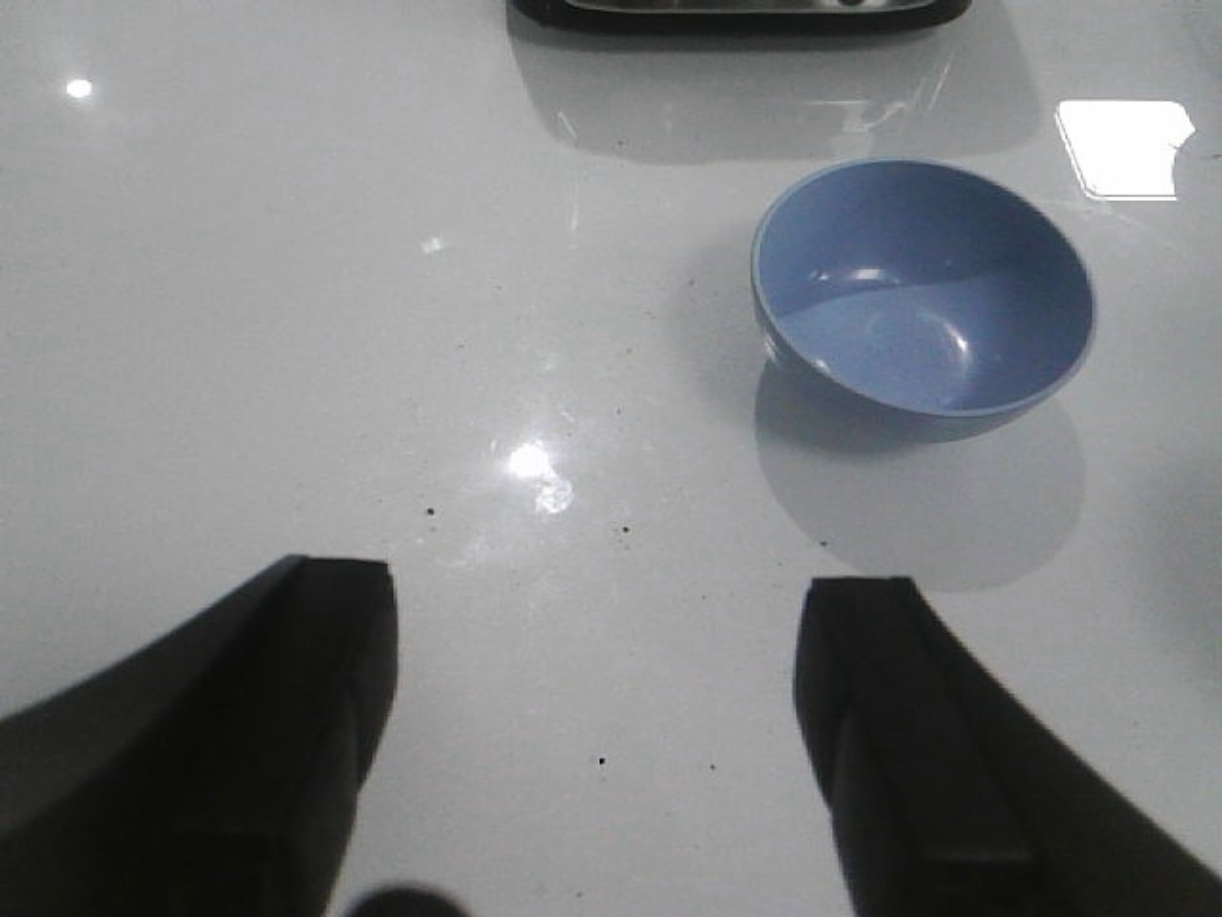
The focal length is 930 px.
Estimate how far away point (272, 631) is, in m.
0.098
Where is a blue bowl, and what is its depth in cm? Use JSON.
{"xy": [923, 297], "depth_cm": 42.8}
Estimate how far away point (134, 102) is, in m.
0.504
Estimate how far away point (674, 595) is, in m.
0.353
